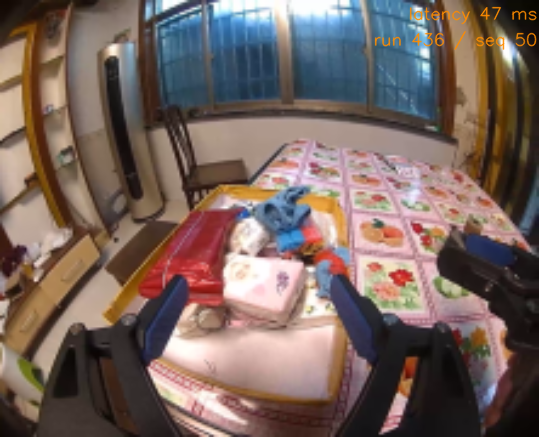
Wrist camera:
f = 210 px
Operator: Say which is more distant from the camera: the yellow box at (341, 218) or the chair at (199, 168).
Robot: The chair
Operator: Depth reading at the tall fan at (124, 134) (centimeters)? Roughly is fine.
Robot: 136 centimeters
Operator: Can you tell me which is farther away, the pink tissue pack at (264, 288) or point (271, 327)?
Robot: Point (271, 327)
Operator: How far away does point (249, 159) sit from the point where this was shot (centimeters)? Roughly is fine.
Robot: 162 centimeters
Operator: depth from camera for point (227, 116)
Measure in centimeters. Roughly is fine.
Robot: 148 centimeters
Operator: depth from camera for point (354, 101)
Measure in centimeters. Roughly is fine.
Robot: 128 centimeters
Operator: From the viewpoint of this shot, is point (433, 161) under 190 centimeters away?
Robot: Yes
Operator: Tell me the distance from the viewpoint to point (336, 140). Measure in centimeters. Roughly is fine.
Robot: 134 centimeters
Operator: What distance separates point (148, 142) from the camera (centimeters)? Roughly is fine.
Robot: 178 centimeters
